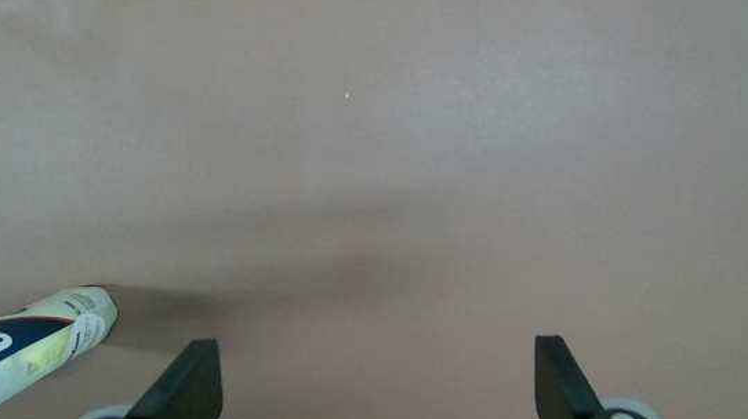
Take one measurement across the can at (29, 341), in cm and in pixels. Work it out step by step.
True size ≈ 6.8 cm
Edge pixels: (13, 314), (48, 374)
Apparent size = √((48 − 13)² + (374 − 314)²) = 69 px
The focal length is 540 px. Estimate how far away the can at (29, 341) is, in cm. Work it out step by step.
Depth = focal length × true size ÷ apparent size = 540 × 6.8 ÷ 69 = 53.2 cm
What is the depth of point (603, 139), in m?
0.631
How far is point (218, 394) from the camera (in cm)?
15.0
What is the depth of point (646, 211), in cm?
63.2
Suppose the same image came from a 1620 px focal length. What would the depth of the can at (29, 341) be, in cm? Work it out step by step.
Depth = focal length × true size ÷ apparent size = 1620 × 6.8 ÷ 69 = 159.7 cm
